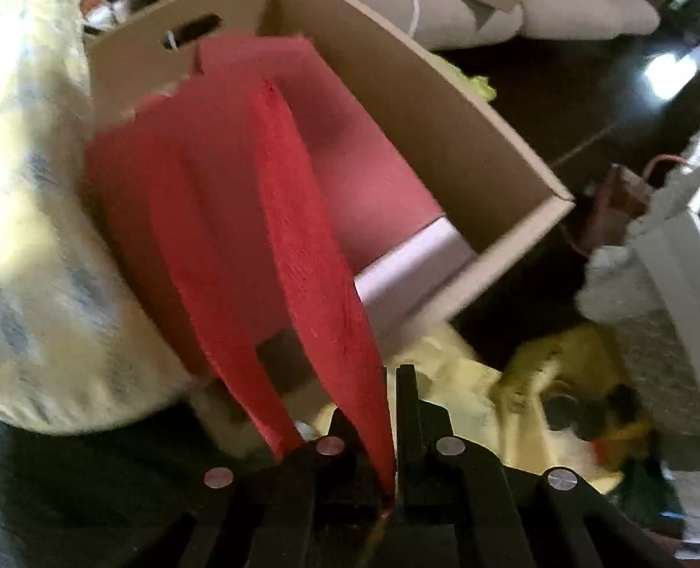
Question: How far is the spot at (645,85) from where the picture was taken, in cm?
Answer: About 119.6 cm

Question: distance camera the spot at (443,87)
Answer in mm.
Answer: About 222 mm

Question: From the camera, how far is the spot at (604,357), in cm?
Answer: About 47.7 cm

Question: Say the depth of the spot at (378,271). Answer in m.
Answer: About 0.241 m

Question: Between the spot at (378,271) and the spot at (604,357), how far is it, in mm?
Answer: About 482 mm

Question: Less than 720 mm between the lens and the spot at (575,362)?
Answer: Yes

